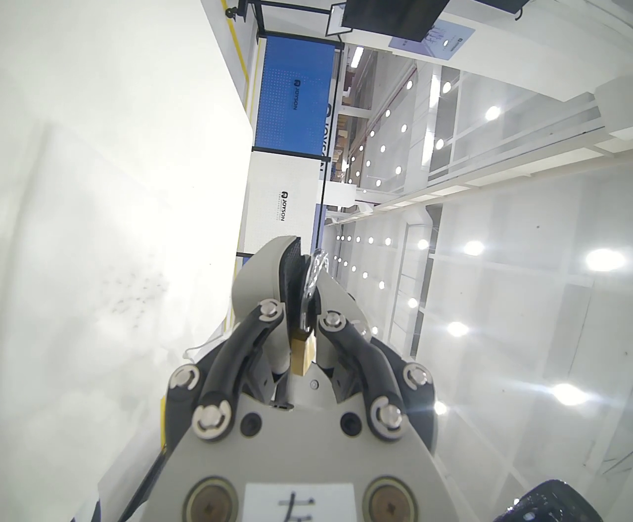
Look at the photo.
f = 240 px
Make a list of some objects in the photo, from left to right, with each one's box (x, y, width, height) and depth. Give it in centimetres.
1. white display panel: [244, 152, 76, 102], 305.3 cm
2. blue display panel: [255, 36, 80, 121], 290.8 cm
3. ceiling light: [447, 322, 22, 15], 422.1 cm
4. ceiling light: [464, 241, 20, 15], 403.6 cm
5. ceiling light: [485, 106, 16, 15], 353.0 cm

